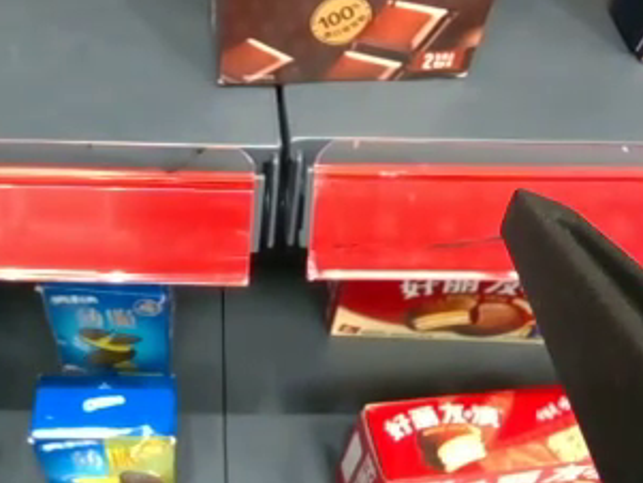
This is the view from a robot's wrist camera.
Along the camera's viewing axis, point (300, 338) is 0.68 m out.
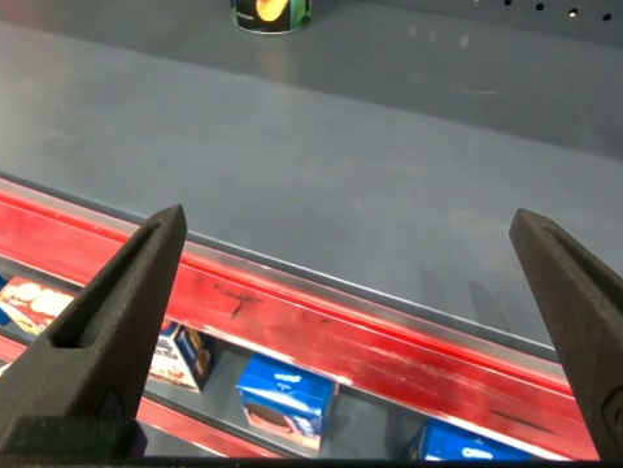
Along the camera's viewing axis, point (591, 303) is 0.08 m out.
